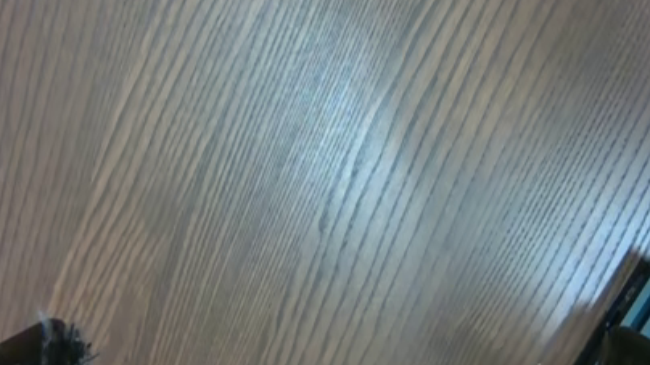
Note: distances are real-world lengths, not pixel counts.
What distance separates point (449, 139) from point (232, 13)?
168 mm

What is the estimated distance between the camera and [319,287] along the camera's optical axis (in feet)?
1.25

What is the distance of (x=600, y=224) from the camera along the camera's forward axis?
1.103 feet

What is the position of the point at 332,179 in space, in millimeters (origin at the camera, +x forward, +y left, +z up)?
(361, -5, 3)

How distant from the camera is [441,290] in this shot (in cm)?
36.4

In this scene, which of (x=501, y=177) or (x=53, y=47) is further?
(x=53, y=47)

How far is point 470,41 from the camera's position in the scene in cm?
32.7

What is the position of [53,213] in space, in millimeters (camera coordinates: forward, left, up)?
(405, 205, -23)

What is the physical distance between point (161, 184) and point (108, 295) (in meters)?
0.10

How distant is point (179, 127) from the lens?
37.3 centimetres

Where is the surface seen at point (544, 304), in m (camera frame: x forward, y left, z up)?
(0.354, -0.150, -0.083)

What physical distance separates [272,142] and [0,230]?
0.761 feet

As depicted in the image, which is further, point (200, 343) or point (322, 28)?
point (200, 343)

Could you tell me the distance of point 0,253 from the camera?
0.42 meters

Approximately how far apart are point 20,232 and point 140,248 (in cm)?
10.0

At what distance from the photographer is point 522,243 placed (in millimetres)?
348

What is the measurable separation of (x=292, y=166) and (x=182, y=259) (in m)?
0.11

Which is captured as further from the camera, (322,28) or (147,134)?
(147,134)

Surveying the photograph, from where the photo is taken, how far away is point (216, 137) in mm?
370

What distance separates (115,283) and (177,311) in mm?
53

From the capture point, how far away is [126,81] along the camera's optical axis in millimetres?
373
